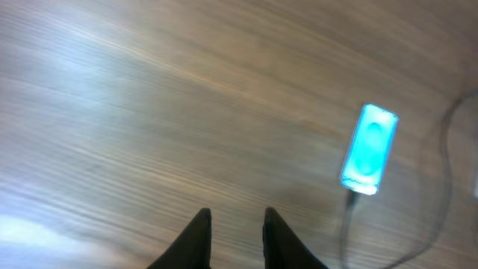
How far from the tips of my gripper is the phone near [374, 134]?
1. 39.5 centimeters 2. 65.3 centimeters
1. 39.5 centimeters
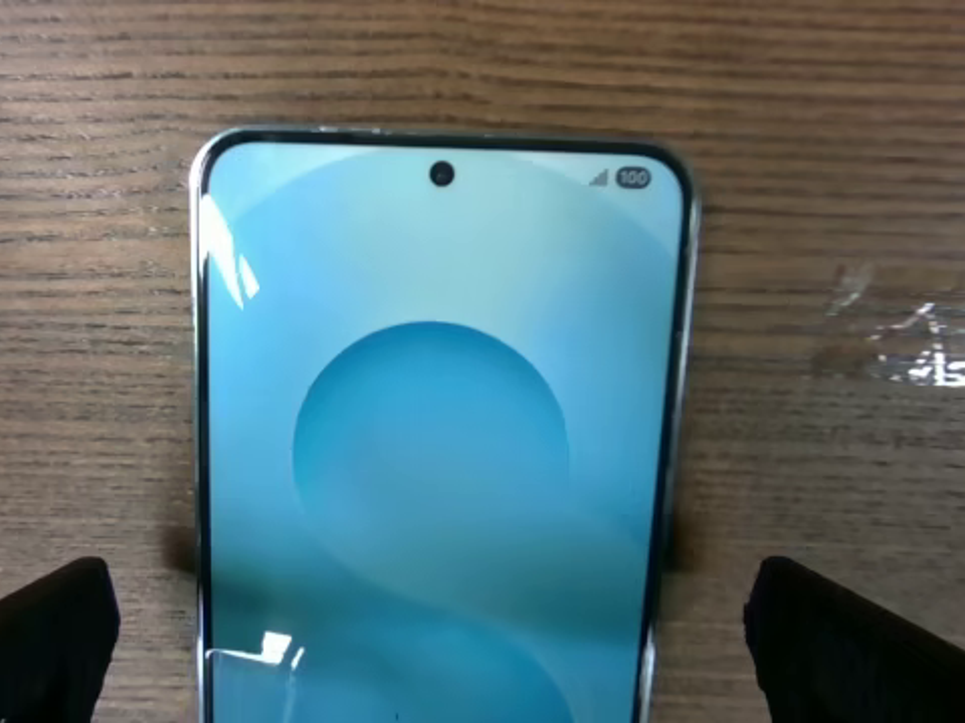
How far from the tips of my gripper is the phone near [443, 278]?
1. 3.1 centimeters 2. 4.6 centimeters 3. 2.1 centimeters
2. 4.6 centimeters
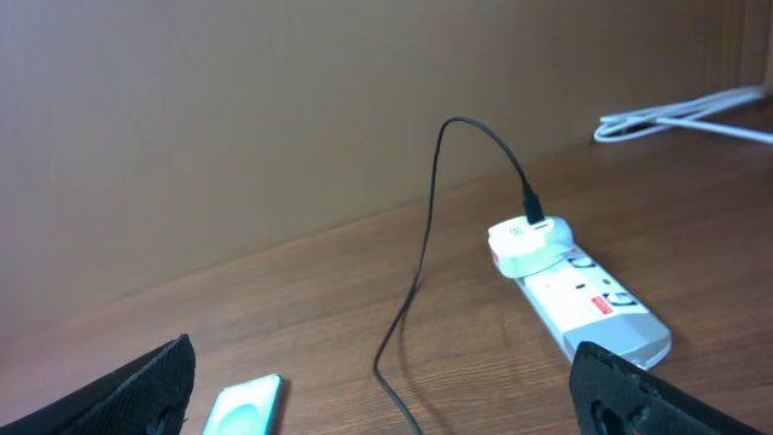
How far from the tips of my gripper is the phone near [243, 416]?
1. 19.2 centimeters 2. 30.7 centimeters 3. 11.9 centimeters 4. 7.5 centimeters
2. 30.7 centimeters
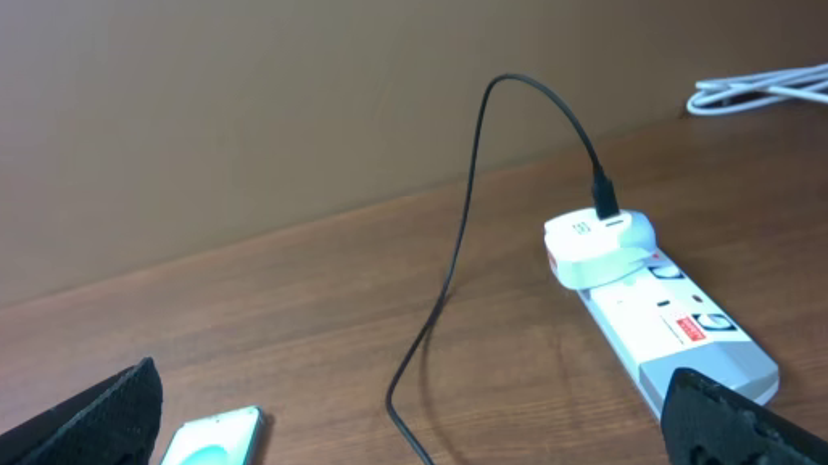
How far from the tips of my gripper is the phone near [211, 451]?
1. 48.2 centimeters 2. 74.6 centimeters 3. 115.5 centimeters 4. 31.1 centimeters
4. 31.1 centimeters
